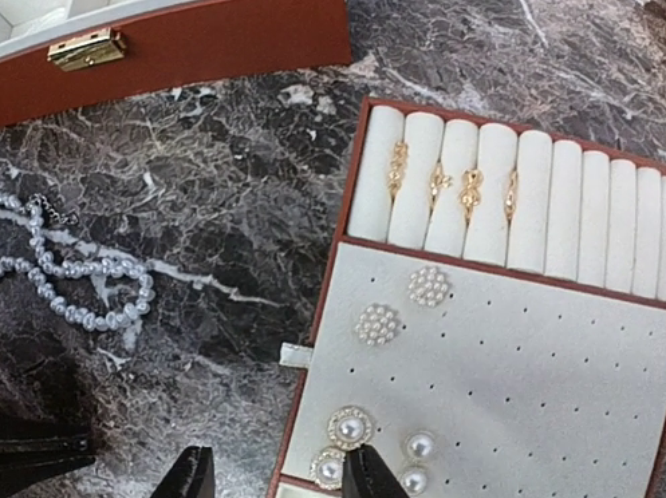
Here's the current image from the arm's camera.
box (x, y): (197, 39)
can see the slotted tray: Yes
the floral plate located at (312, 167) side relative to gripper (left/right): Not in frame
